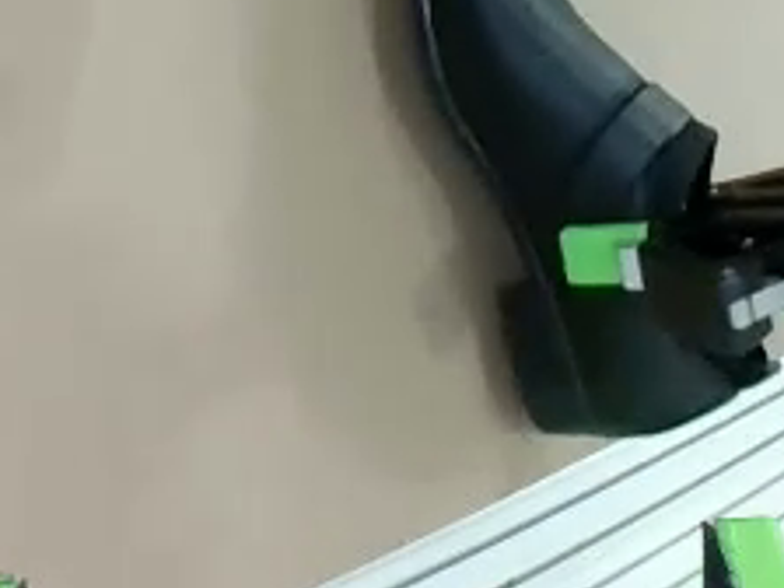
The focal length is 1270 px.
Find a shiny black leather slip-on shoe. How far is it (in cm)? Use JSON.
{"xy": [575, 141], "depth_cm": 48.6}
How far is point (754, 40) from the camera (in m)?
0.703
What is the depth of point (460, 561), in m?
0.714
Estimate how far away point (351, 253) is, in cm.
51.3
